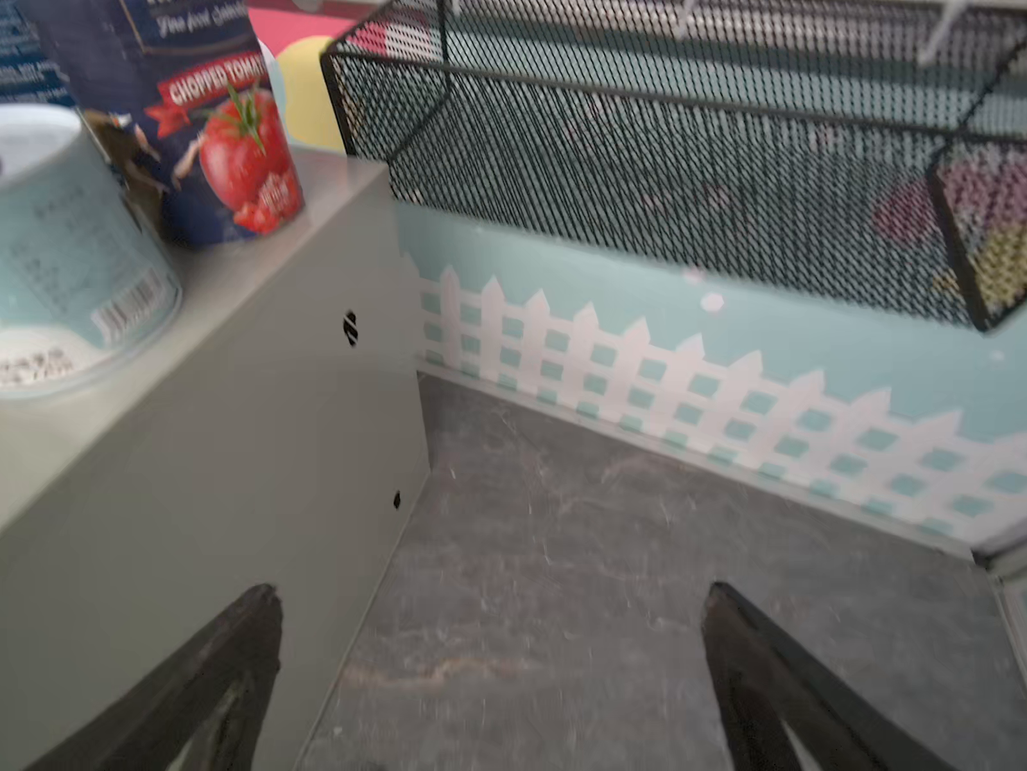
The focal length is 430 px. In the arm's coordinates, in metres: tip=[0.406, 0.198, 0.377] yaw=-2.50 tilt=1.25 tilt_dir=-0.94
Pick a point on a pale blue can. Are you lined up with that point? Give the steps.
Pale blue can: at (18, 254)
Going straight down, the gripper lands: below the picture
Error right in the picture ≈ -0.137 m
Error up in the picture ≈ 0.081 m
Picture right, in the arm's axes = (cos(yaw), sin(yaw)) = (cos(-2.50), sin(-2.50)) = (-0.801, -0.598)
Picture up, in the arm's axes = (-sin(yaw), cos(yaw)) = (0.598, -0.801)
Move = error right × picture right + error up × picture up = -0.137 × (-0.801, -0.598) + 0.081 × (0.598, -0.801) = (0.158, 0.017) m
New position = tip + move = (0.406, 0.198) + (0.158, 0.017) = (0.564, 0.215) m
Length of the move = √(0.158² + 0.017²) = 0.159 m
Lined up (within 0.02 m)? 0.159 ≥ 0.02, so no
